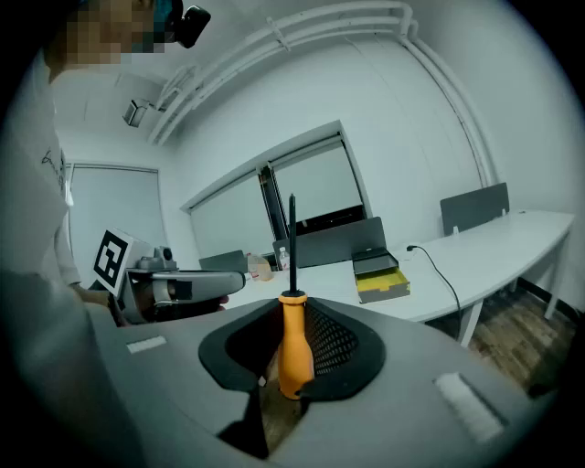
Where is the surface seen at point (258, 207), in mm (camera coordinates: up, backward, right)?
(234, -1326, -351)

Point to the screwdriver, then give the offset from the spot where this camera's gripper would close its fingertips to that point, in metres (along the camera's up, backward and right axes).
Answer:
[293,347], offset (-0.045, 0.012, 0.007)

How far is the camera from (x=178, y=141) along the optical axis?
1.548 meters

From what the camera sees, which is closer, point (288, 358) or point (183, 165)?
point (288, 358)

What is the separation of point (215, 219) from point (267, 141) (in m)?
1.080

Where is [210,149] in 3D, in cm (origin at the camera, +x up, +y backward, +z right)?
(92.4, -129.6, -94.3)

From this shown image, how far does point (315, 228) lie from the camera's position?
1.221 meters

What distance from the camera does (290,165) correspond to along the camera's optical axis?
1209mm

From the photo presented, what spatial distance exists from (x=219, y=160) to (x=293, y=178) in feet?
2.690

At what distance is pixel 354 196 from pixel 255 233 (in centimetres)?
98.2

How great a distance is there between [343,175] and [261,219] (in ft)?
2.773

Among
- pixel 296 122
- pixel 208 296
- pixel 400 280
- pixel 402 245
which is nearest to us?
pixel 208 296

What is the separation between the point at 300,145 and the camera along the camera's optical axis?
110.7cm

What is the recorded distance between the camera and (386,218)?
835 millimetres

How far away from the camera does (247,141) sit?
3.673 ft

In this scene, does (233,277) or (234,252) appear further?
(234,252)

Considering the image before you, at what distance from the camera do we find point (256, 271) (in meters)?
0.986

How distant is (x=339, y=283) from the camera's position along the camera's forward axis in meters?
0.640
